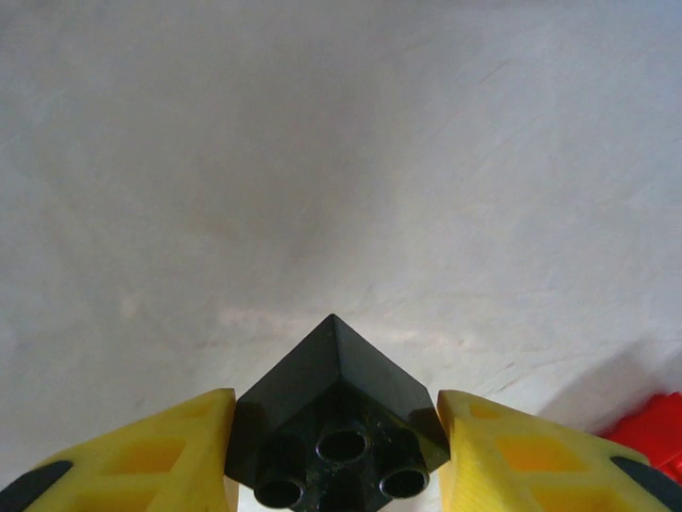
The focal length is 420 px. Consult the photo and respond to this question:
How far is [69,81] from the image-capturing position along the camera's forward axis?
108 mm

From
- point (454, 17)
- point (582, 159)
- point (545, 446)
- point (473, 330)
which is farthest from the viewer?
point (473, 330)

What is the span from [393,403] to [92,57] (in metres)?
0.112

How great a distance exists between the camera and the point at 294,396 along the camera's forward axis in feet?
0.258

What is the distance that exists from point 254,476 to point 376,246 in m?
0.079

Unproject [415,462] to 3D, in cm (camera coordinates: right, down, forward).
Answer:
(1.5, 3.7, 7.6)

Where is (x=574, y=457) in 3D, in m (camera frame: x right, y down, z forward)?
(0.036, 0.030, 0.063)

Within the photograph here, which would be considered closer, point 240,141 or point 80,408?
point 240,141

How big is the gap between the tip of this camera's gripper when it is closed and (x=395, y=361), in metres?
0.066

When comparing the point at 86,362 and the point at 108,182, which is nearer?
the point at 108,182

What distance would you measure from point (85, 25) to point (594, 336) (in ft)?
0.643

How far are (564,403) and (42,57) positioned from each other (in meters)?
0.216

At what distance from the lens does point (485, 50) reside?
118 mm

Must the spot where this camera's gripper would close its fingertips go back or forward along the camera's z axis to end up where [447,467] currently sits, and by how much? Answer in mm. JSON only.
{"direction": "back", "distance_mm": 18}

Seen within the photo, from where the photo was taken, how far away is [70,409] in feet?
0.478

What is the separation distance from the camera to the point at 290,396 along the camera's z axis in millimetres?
80

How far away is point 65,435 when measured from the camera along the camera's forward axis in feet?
0.491

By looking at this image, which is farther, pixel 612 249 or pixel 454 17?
pixel 612 249

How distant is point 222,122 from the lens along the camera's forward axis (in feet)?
0.383

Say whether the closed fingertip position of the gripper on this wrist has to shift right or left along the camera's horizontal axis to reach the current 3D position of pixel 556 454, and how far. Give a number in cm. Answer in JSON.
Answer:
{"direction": "right", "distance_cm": 3.4}

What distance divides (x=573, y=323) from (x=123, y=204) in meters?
0.163

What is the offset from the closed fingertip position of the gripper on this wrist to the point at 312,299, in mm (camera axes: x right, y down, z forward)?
(-8, -21, 48)

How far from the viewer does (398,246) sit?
13.8cm

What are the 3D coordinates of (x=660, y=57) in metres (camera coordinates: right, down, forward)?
(0.098, -0.060, 0.125)

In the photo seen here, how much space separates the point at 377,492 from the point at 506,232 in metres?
0.094

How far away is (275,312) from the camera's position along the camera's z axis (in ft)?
0.463

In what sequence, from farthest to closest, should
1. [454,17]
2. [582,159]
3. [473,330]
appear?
[473,330] → [582,159] → [454,17]
